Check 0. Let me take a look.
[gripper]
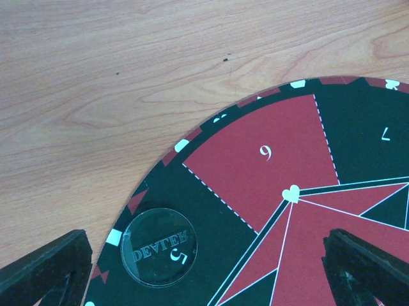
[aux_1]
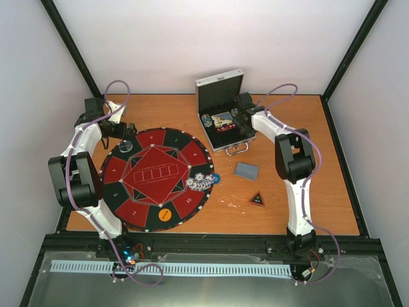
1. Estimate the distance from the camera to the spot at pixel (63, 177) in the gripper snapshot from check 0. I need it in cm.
about 21.3 centimeters
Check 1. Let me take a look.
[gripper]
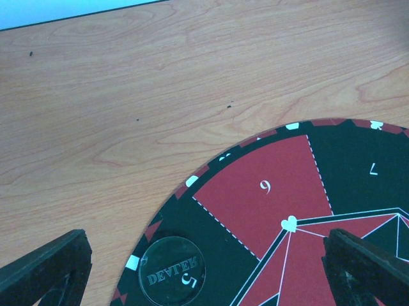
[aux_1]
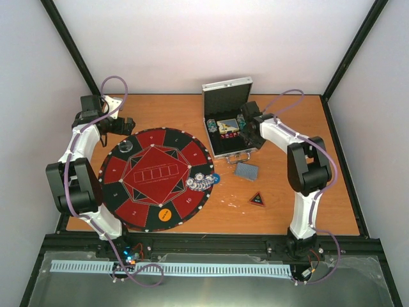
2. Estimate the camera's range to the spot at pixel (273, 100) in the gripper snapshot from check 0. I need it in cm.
about 23.6 centimeters
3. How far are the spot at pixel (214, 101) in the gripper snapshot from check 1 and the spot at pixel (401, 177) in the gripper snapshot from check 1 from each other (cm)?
about 21.6 centimeters
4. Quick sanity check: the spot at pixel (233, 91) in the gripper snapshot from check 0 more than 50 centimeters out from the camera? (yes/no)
no
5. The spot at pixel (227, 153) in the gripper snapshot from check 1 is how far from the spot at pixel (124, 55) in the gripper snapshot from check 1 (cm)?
about 17.7 centimeters
